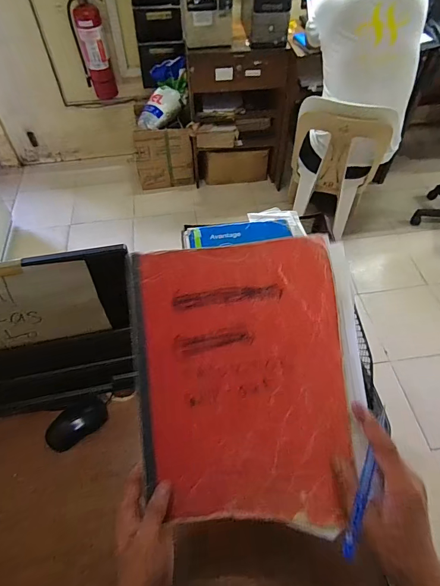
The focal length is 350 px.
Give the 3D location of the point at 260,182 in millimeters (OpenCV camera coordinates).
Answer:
(283, -781, 2493)

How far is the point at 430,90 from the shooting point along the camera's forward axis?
1.973 m

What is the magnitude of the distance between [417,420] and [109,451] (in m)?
1.366

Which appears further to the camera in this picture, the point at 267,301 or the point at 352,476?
the point at 267,301

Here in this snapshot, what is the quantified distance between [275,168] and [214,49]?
0.783 meters

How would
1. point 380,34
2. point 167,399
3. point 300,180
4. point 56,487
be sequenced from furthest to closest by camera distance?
point 300,180 → point 380,34 → point 56,487 → point 167,399

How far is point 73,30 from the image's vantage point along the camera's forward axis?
201.7 cm

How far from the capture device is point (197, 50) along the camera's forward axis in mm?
1829

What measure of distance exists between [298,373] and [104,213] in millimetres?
2246

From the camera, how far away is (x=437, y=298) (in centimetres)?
181.0

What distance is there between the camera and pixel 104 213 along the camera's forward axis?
2.363m

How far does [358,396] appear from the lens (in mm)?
348

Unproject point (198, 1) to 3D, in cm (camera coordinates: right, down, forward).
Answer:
(-9.7, -134.6, 163.4)

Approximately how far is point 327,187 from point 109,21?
159.3 cm

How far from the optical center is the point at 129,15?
6.631 feet

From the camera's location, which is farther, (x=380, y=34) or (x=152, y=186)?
(x=152, y=186)

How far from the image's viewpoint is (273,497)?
0.388 meters

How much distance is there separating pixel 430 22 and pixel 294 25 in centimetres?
72.3

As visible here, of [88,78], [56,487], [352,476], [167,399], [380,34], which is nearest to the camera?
[352,476]

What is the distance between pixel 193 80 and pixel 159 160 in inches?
21.95

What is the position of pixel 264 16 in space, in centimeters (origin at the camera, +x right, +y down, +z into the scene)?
(21.8, -133.9, 171.6)

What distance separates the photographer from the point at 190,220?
2.325 metres

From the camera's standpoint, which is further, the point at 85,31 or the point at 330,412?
the point at 85,31
